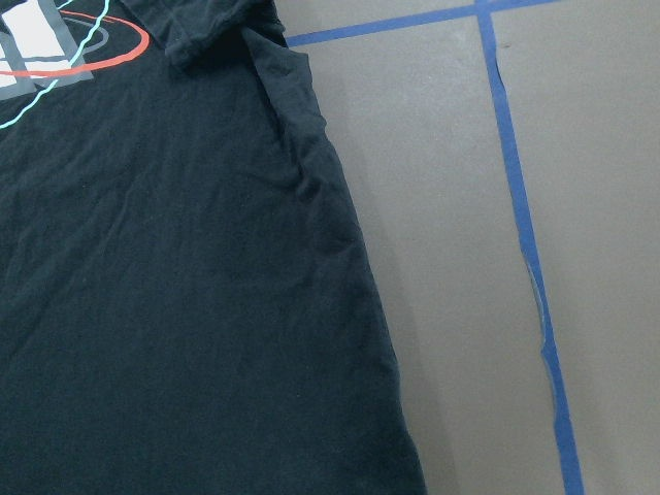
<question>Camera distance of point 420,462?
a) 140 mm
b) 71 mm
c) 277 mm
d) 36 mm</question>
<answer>c</answer>
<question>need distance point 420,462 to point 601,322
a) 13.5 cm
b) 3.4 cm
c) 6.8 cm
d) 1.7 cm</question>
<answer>a</answer>
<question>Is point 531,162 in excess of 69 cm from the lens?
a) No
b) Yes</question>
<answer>a</answer>
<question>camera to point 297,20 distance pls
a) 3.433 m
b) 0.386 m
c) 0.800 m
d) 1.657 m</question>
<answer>b</answer>
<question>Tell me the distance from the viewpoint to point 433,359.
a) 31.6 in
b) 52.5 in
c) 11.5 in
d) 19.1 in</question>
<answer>c</answer>
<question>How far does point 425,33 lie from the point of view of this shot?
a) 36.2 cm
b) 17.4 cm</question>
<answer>a</answer>
